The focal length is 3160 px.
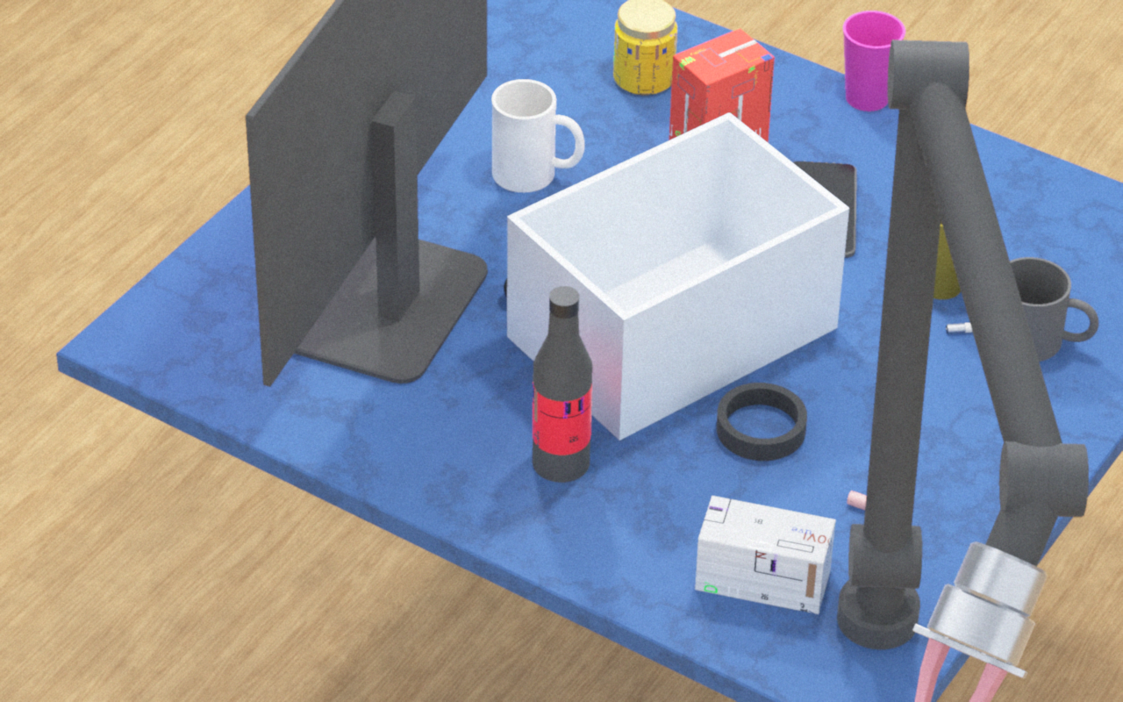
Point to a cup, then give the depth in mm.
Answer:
(869,57), 3666 mm

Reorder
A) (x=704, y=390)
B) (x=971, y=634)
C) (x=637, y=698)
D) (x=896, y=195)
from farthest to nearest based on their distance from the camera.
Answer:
(x=637, y=698) → (x=704, y=390) → (x=896, y=195) → (x=971, y=634)

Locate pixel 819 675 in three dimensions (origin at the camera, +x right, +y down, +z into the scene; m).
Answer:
(0.251, 0.316, 3.074)

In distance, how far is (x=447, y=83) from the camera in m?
3.448

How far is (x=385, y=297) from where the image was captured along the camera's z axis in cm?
341.3

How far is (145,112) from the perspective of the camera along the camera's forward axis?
4705 millimetres

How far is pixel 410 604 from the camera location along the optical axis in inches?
156.64

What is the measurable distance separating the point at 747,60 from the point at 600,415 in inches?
18.63

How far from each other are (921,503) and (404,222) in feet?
2.039

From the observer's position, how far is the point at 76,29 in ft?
15.927

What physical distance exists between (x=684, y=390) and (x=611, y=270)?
0.652ft

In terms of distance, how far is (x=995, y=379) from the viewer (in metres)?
2.655

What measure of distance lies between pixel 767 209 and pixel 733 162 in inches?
2.60

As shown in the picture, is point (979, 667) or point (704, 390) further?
point (979, 667)

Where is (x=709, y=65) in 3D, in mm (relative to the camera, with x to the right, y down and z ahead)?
(165, -319, 3523)

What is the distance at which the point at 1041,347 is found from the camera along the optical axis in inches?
133.74

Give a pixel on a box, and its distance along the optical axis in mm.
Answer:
(764,555), 3097 mm

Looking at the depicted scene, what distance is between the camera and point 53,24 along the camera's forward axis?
4.863 meters
